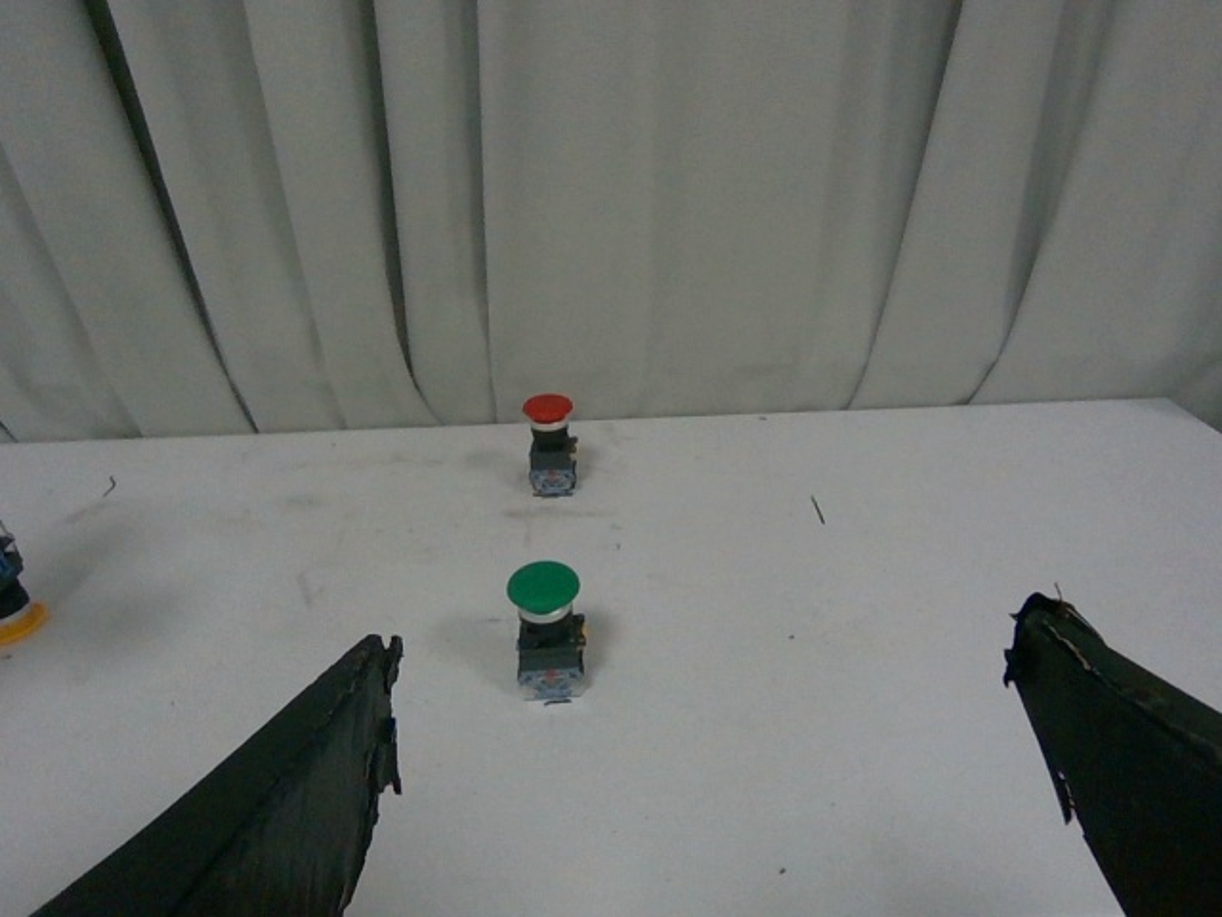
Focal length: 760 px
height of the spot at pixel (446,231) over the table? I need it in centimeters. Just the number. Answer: 18.7
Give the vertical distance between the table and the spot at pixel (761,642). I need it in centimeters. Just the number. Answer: 0.0
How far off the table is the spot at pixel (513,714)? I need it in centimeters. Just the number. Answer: 0.0
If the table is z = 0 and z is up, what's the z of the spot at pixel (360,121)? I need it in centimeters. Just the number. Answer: 27.0
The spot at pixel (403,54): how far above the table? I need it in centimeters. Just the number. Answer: 31.2
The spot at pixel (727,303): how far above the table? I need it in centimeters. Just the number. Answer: 11.8
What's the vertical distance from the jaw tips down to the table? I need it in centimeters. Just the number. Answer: 26.6
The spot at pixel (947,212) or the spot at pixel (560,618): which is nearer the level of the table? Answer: spot at pixel (560,618)
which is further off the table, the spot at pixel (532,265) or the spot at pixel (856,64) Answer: spot at pixel (856,64)
